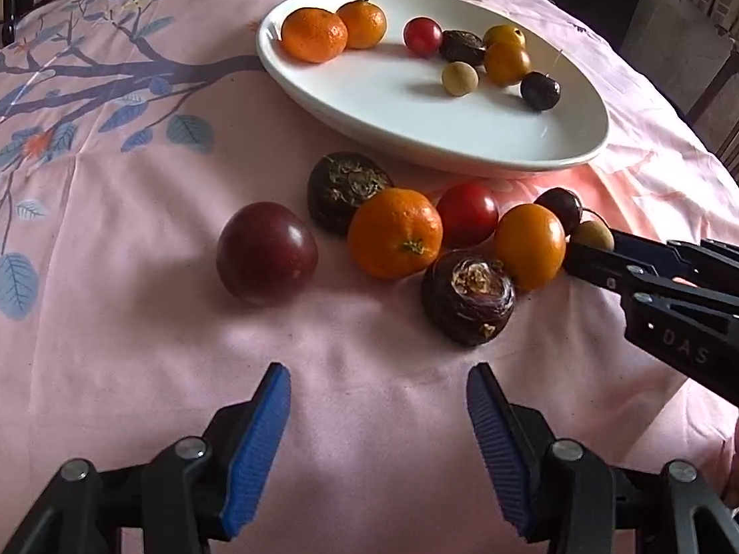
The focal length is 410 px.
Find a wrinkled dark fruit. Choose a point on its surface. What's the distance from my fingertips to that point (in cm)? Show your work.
Where the fingertips would meet: at (376, 372), depth ≈ 13.1 cm
Wrinkled dark fruit: at (467, 296), depth ≈ 15.9 cm
Ahead = object depth − fingertip depth = 15.9 − 13.1 = 2.8 cm
Right of the fingertips ≈ 3.6 cm
Down from the fingertips ≈ -2.3 cm
Straight-line distance = √(ahead² + right² + down²) = √(2.8² + 3.6² + (-2.3)²) = 5.1 cm
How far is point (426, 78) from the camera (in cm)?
27.3
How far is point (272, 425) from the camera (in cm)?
10.3
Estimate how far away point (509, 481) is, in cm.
7.7
